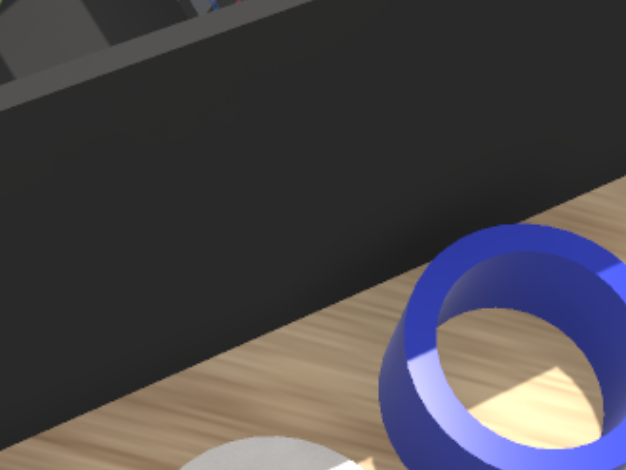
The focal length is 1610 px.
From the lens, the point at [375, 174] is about 52.5 centimetres away.
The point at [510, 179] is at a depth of 59.5 centimetres.
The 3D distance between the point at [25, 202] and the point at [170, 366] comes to 17.1 centimetres.
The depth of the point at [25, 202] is 42.2 centimetres.
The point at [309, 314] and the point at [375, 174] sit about 10.1 centimetres from each other.
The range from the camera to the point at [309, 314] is 61.0 centimetres.
